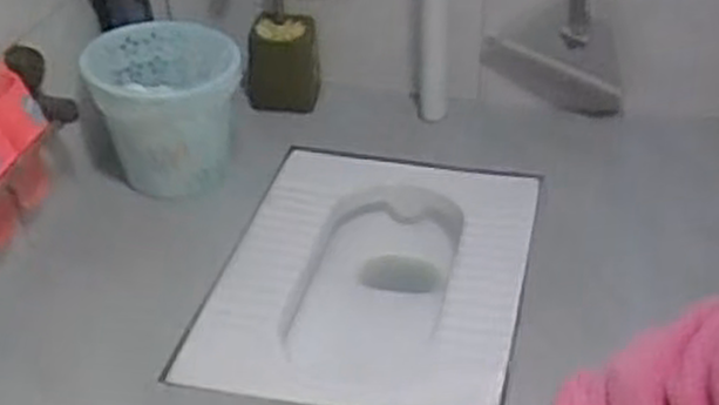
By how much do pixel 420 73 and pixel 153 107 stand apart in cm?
53.6

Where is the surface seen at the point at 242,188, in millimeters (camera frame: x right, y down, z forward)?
(-189, -22, 1544)

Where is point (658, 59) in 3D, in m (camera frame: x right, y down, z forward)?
(0.521, -0.250, 1.598)

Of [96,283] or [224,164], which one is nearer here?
[96,283]

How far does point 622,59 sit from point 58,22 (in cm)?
90.5

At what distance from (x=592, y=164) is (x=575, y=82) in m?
0.15

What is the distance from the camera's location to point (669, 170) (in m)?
1.57

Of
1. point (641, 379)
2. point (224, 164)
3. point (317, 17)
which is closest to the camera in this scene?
point (641, 379)

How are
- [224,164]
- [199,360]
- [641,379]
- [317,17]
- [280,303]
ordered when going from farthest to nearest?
1. [317,17]
2. [224,164]
3. [280,303]
4. [199,360]
5. [641,379]

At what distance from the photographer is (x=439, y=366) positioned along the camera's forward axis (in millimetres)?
1250

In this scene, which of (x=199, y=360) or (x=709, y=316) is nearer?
(x=709, y=316)

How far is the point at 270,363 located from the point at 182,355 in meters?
0.11

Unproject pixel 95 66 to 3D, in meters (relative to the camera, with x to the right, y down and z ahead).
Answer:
(-0.405, -0.208, 1.500)

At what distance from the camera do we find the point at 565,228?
4.770 feet

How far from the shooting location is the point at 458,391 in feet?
4.07

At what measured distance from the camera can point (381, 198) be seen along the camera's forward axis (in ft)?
5.13

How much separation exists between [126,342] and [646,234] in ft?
2.64

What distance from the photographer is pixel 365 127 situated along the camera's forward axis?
1664 mm

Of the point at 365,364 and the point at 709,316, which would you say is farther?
the point at 365,364

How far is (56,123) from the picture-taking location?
132.7cm

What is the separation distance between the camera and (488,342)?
1.27 m

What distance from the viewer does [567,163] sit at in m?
1.58

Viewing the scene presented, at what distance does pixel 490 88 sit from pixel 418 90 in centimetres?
14.5
